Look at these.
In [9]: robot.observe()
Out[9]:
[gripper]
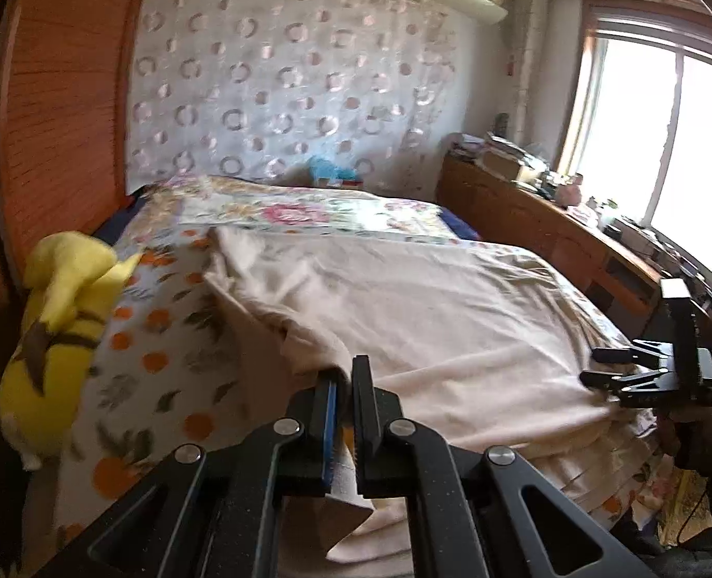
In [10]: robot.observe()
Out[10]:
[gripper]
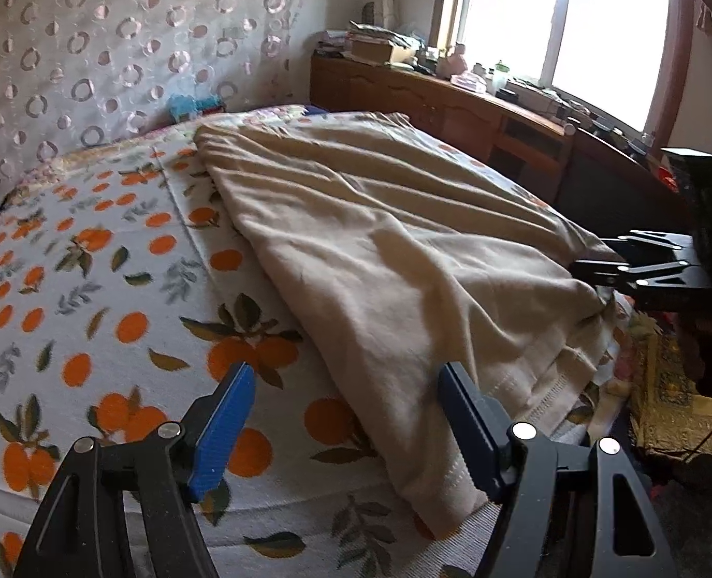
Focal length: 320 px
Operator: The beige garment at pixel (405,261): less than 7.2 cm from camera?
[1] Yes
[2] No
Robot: 2
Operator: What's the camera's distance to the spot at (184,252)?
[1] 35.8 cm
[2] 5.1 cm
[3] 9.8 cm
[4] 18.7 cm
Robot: 4
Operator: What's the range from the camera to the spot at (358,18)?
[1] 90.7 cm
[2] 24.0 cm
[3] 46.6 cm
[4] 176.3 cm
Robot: 4
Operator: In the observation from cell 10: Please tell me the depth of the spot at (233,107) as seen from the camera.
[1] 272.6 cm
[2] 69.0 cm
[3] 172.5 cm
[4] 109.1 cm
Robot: 3
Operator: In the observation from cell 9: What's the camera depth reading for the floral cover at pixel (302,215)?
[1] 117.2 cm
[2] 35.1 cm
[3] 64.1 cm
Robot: 1
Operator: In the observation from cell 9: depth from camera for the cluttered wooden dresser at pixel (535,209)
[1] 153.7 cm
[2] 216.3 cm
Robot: 1
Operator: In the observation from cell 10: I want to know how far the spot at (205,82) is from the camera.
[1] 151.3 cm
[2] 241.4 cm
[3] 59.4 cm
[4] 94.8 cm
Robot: 1
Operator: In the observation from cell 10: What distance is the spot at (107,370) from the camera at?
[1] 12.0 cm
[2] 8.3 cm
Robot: 1
